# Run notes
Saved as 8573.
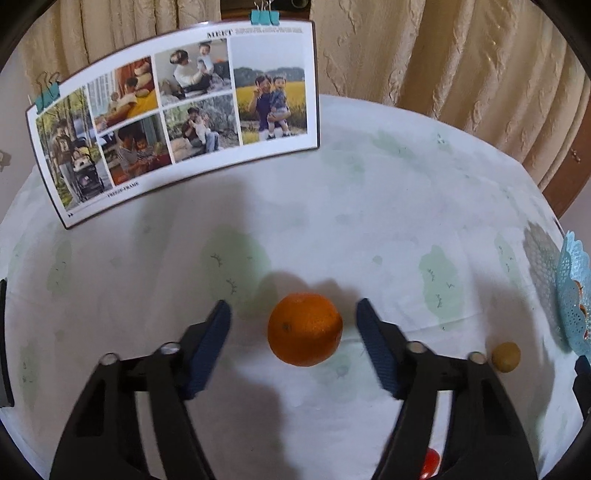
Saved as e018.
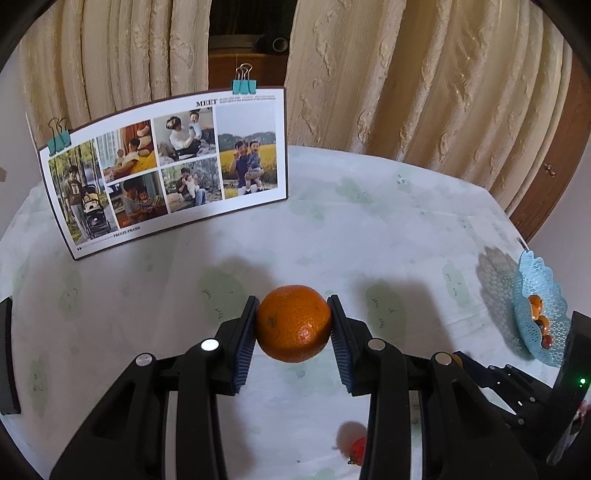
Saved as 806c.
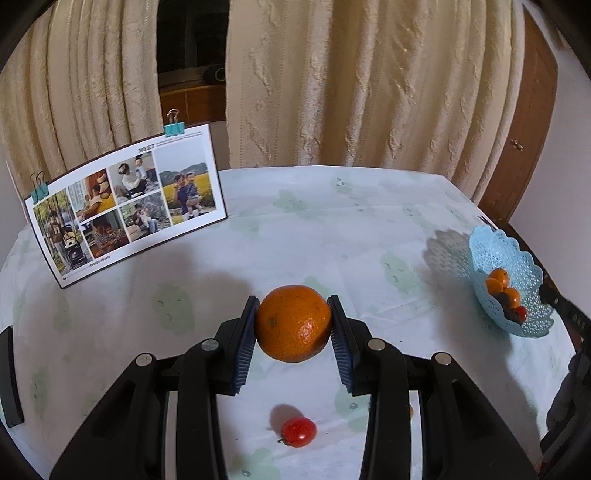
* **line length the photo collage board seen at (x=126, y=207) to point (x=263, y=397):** 26.9 cm
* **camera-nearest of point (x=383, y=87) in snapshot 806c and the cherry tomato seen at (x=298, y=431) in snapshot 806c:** the cherry tomato seen at (x=298, y=431) in snapshot 806c
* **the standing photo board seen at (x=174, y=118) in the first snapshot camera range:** 15.3 cm
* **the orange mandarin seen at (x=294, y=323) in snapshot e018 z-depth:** 9.2 cm
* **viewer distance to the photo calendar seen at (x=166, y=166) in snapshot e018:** 19.9 cm
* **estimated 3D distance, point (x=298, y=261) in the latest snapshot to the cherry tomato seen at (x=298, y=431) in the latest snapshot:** 19.1 cm
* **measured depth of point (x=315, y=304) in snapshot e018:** 9.9 cm
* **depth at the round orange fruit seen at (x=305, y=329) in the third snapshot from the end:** 9.8 cm
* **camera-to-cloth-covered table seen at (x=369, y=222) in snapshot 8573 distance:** 17.6 cm
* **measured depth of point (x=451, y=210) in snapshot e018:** 34.5 cm
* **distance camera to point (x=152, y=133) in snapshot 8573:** 15.1 cm
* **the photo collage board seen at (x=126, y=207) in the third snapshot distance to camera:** 23.2 cm
